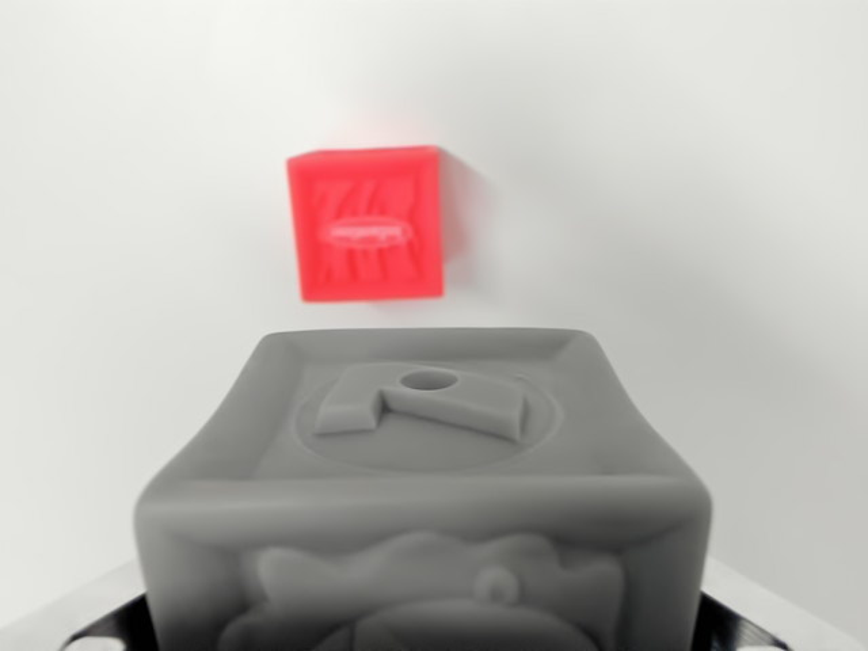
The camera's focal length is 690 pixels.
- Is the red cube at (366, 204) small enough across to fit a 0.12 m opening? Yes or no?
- yes
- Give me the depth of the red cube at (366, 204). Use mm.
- 251 mm
